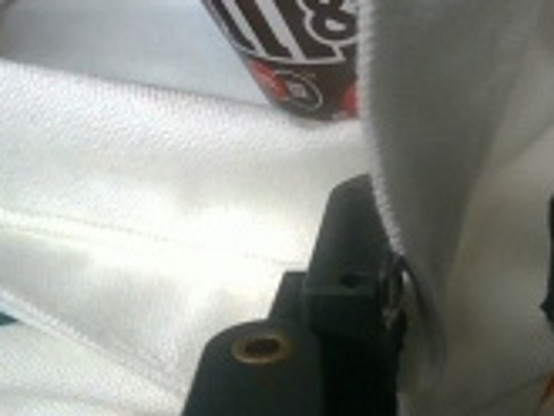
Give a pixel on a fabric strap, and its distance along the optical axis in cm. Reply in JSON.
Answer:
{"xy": [481, 21], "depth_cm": 7.1}

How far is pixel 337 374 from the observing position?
0.247 ft

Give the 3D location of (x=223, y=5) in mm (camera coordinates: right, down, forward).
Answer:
(-8, -31, 115)

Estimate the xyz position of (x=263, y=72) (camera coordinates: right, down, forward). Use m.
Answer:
(-0.002, -0.023, 0.127)

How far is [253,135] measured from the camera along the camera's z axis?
118 mm

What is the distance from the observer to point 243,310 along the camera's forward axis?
99mm

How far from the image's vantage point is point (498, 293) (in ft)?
0.312

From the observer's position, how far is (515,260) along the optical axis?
0.096 m

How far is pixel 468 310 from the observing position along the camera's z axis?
0.094 metres

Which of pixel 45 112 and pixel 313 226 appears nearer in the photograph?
pixel 313 226

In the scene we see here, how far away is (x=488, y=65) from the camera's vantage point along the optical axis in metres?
0.076

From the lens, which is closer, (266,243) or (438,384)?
(438,384)

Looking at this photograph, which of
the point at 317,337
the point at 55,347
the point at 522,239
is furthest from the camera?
the point at 55,347

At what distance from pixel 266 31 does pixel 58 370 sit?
5.8 cm

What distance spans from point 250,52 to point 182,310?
0.148 feet

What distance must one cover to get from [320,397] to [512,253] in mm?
44

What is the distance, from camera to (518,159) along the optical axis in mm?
94

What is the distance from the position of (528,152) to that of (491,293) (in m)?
0.020
